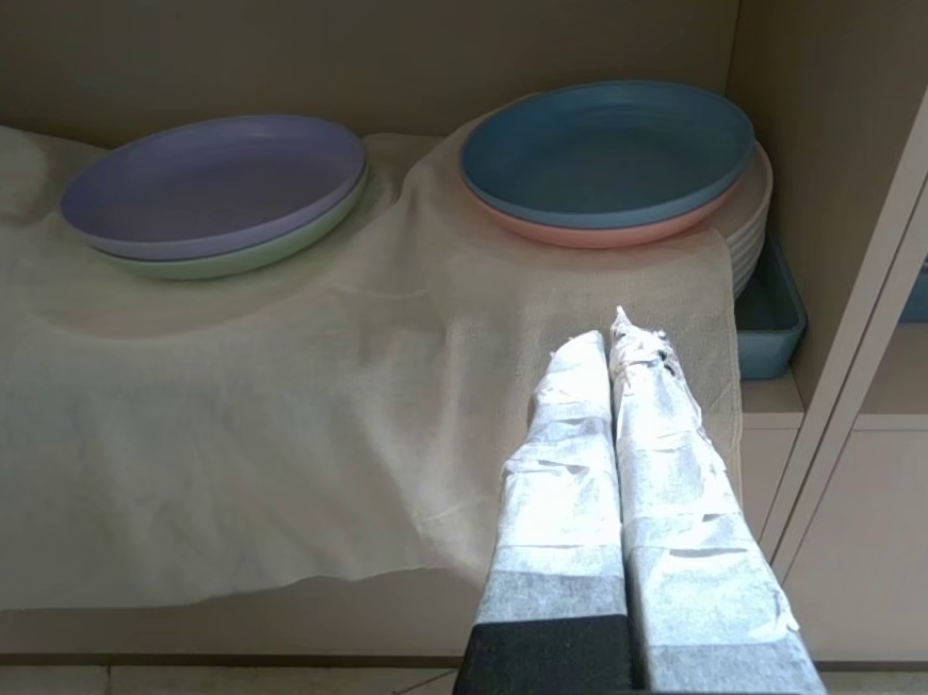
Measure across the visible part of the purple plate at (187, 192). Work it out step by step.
Actual size ~ 18.6 cm
Edge pixels: (66, 220), (364, 153)
Size in pixels = sqrt((364 - 66)**2 + (220 - 153)**2) = 305 px
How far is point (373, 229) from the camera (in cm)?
43.2
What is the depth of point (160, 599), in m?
0.56
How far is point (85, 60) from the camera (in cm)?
58.8
